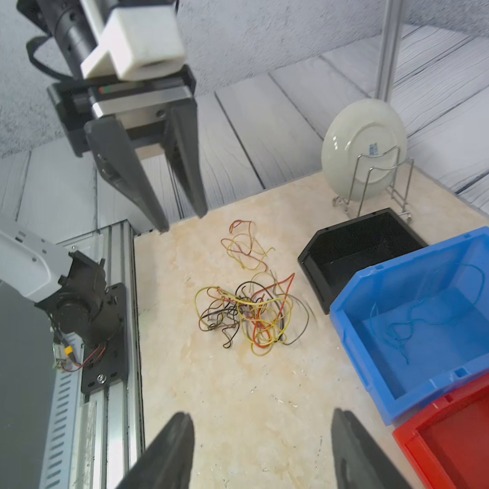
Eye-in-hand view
> is the blue bin at (435, 314) sitting to the left of the fingers? Answer in JSON.
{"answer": false}
> Which way along the image's horizontal axis does the black tray at (354, 245) need to go to meet the blue bin at (435, 314)? Reply with left or right. Answer in JSON.
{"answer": "right"}
